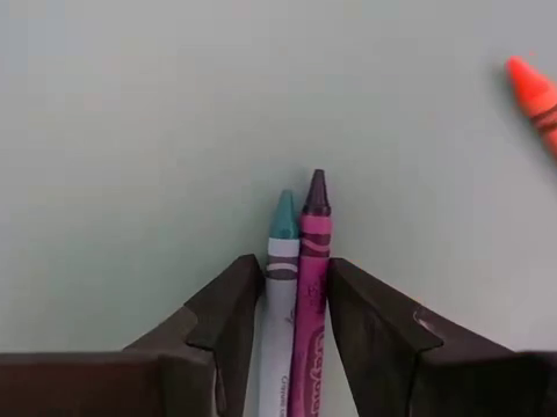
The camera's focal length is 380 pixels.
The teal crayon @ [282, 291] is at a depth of 0.100 metres.
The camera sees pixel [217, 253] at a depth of 0.107 metres.
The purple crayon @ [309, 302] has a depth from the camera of 0.101 metres.
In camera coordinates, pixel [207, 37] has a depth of 0.099 metres.
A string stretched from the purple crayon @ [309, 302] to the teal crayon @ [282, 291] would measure 0.008 metres.
